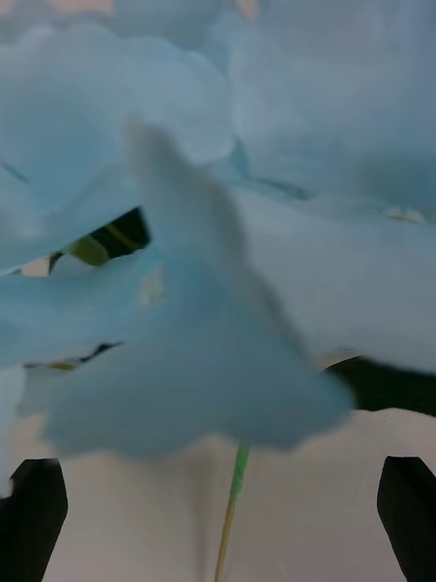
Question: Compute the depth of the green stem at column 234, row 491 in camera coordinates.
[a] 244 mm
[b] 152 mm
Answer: [b] 152 mm

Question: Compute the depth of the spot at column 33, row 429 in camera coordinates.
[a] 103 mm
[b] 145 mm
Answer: [b] 145 mm

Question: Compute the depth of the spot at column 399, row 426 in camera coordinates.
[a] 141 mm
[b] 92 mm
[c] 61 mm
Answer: [a] 141 mm

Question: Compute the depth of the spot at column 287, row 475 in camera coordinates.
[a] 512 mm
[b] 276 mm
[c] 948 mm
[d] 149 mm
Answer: [d] 149 mm

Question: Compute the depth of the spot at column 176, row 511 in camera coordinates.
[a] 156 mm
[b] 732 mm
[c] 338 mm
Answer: [a] 156 mm

